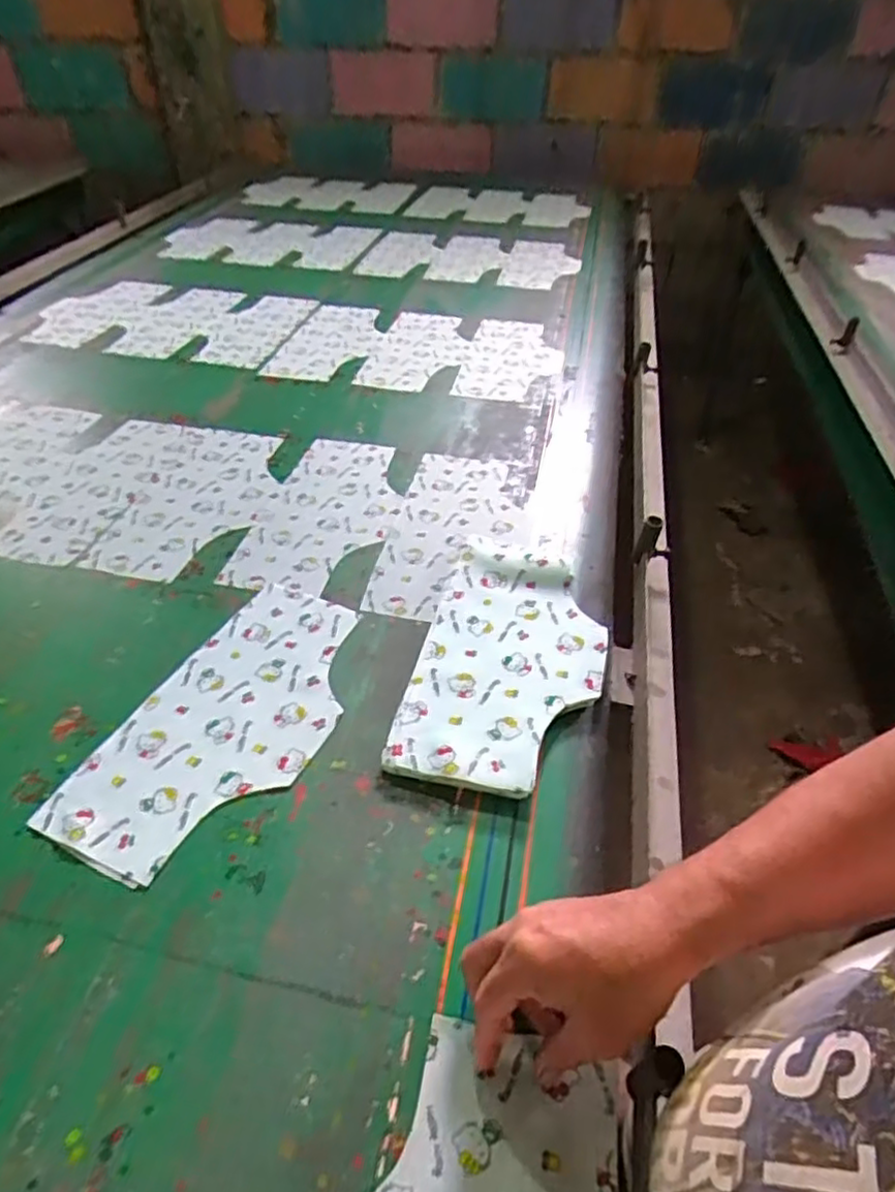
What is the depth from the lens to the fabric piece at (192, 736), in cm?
64.1
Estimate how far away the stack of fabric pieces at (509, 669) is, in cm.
69.2
